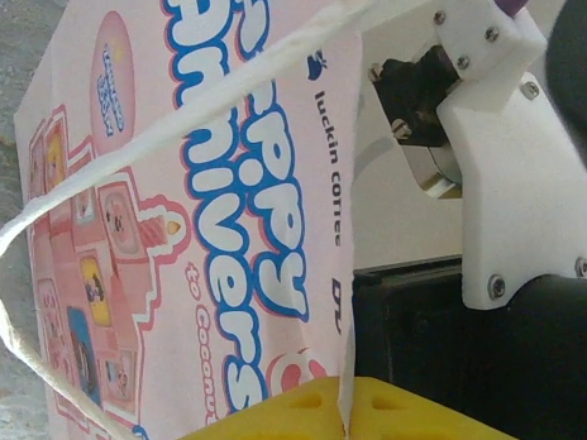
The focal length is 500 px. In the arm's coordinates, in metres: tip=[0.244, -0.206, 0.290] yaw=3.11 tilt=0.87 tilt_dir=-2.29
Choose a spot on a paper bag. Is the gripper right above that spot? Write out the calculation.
Paper bag: pixel (192, 277)
Going straight down, the gripper lands at: (281, 392)
Offset right in the picture ≈ -0.012 m
Offset up in the picture ≈ 0.027 m
Picture right, in the arm's axes = (cos(yaw), sin(yaw)) = (cos(3.11), sin(3.11)) = (-1.000, 0.032)
Picture up, in the arm's axes = (-sin(yaw), cos(yaw)) = (-0.032, -1.000)
Move = offset right × picture right + offset up × picture up = -0.012 × (-1.000, 0.032) + 0.027 × (-0.032, -1.000) = (0.011, -0.027) m
New position = tip + move = (0.244, -0.206) + (0.011, -0.027) = (0.255, -0.233) m
Length of the move = √(0.011² + (-0.027)²) = 0.029 m
Lined up (within 0.02 m)? 0.029 ≥ 0.02, so no
